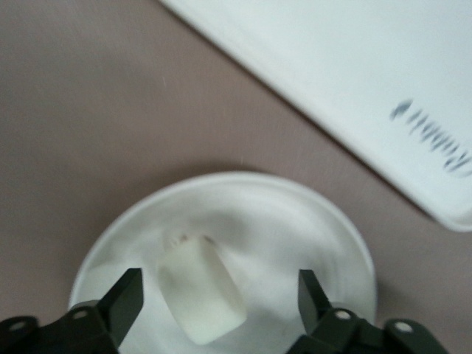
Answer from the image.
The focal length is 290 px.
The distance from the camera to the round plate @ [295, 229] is 194 millimetres.
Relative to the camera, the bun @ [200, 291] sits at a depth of 165 millimetres.
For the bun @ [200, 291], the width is 41 millimetres.
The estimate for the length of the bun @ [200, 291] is 63 millimetres.
